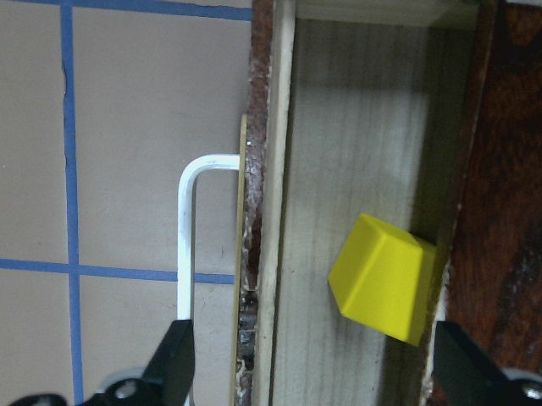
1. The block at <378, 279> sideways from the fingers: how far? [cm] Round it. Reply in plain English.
The TCP must translate sideways to align with the block at <378, 279>, by 4 cm right.
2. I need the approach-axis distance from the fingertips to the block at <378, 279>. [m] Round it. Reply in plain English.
Counting only the direction the gripper points, the block at <378, 279> is ahead of the jaw tips by 0.04 m.
